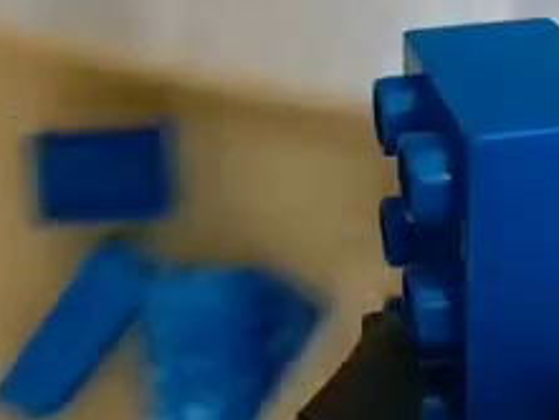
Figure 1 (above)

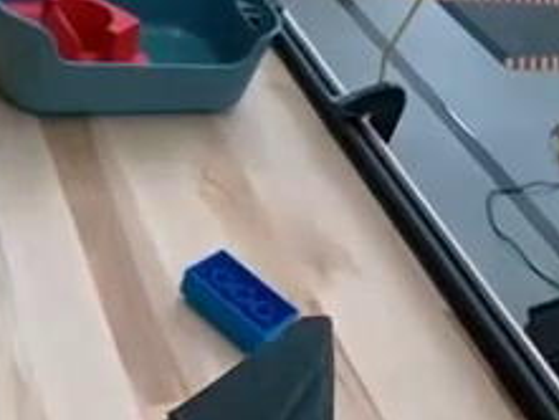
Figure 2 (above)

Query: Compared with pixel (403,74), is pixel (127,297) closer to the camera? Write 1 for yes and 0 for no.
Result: 1
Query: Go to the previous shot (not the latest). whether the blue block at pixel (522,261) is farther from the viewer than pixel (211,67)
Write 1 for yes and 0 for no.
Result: 0
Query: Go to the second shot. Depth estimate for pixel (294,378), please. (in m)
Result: It's about 0.086 meters away.
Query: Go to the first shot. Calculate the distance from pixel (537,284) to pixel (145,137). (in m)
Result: 0.221 meters or so.
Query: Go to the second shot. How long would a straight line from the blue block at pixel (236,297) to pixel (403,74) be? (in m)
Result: About 2.503 meters apart.
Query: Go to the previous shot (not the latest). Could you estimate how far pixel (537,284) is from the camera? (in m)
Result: Roughly 0.077 meters.
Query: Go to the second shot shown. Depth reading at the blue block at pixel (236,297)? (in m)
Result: The blue block at pixel (236,297) sits about 0.493 meters away.
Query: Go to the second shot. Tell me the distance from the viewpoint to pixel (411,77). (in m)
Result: Its depth is about 2.886 meters.
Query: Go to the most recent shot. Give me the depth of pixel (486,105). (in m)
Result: That's 2.887 meters.
